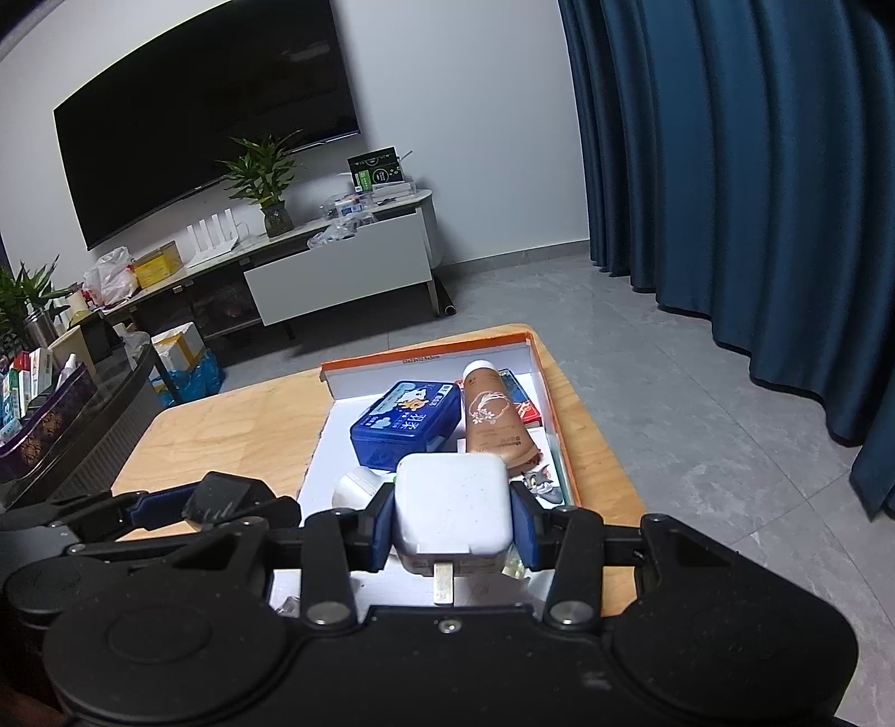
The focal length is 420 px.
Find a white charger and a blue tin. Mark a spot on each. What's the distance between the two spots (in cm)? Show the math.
White charger: pixel (452, 515), depth ~ 12.2 cm
Blue tin: pixel (406, 423), depth ~ 30.3 cm
Gap across the image ~ 3.6 cm
Depth gap = 30.3 - 12.2 = 18.1 cm
Distance = sqrt(gap across the image**2 + depth gap**2) = sqrt(3.6**2 + 18.1**2) = 18.5 cm
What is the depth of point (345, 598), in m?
0.062
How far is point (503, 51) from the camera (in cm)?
123.2
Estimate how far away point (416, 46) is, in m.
1.201
